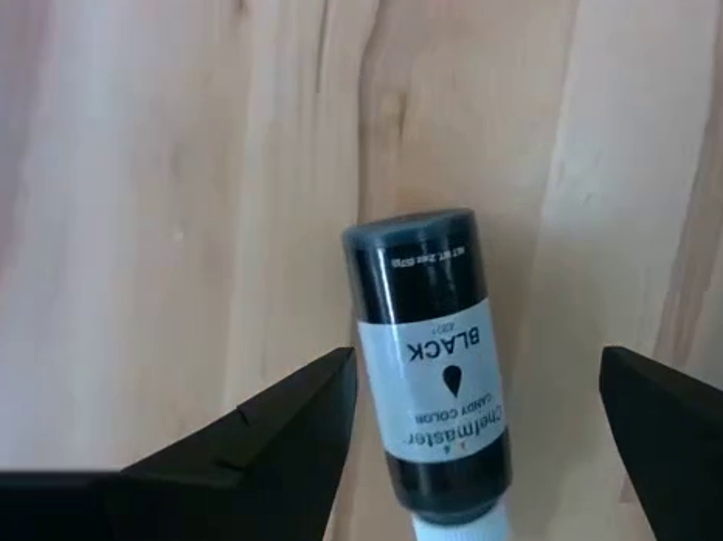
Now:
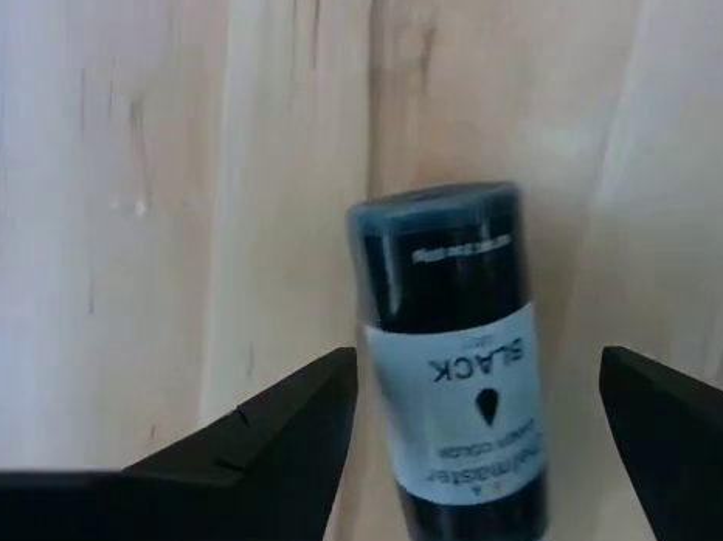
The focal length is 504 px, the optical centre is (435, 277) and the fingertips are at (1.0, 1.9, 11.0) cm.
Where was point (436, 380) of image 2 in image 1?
[412, 359]
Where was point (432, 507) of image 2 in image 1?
[411, 466]
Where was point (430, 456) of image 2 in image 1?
[409, 422]
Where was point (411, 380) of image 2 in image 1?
[393, 360]
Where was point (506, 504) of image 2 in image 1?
[471, 461]
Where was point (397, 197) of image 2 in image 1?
[381, 222]
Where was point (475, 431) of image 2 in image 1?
[443, 400]
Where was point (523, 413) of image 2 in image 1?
[482, 386]
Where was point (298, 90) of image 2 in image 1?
[302, 143]
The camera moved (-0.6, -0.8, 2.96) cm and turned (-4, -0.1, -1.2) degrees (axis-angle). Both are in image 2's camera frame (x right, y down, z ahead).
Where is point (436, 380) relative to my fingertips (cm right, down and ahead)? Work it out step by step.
Same point in image 1: (412, 359)
Lens distortion: small
Without the rotation = (412, 359) rotated by (4, 0.1, 1.2) degrees = (412, 323)
Disparity in y = 323 - 380 = -57 px
Pixels from centre = 323 - 277 = 46 px
Depth = (focal length * move down - pixels from centre * move ahead) / disparity = (504 * (-0.8) - 46 * 2.96) / (-57) = (-403.2 - 136.16) / (-57) = -539.36 / (-57) = 9.5 cm
Right of the camera = (x - centre x) * depth / focal length = (436 - 435) * 9.5 / 504 = 0.0 cm
Down from the camera = (y - centre y) * depth / focal length = (380 - 277) * 9.5 / 504 = 1.9 cm
From the fingertips = (right, down, depth) - fingertips = (0.0, 1.9, 9.5) - (1.0, 1.9, 11.0) = (-1.0, 0.0, -1.5) cm
Would closing now pinch that exact spot? yes
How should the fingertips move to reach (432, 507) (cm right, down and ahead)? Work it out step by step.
Same point in image 1: (411, 466)
Lens distortion: small
Without the rotation = (411, 466) rotated by (4, 0.1, 1.2) degrees = (409, 426)
Disparity in y = 426 - 507 = -81 px
Pixels from centre = 426 - 277 = 149 px
Depth = (focal length * move down - pixels from centre * move ahead) / disparity = (504 * (-0.8) - 149 * 2.96) / (-81) = (-403.2 - 441.04) / (-81) = -844.24 / (-81) = 10.4 cm
Right of the camera = (x - centre x) * depth / focal length = (432 - 435) * 10.4 / 504 = -0.1 cm
Down from the camera = (y - centre y) * depth / focal length = (507 - 277) * 10.4 / 504 = 4.7 cm
From the fingertips = (right, down, depth) - fingertips = (-0.1, 4.7, 10.4) - (1.0, 1.9, 11.0) = (-1.1, 2.8, -0.6) cm
Would closing now pinch that exact spot? no
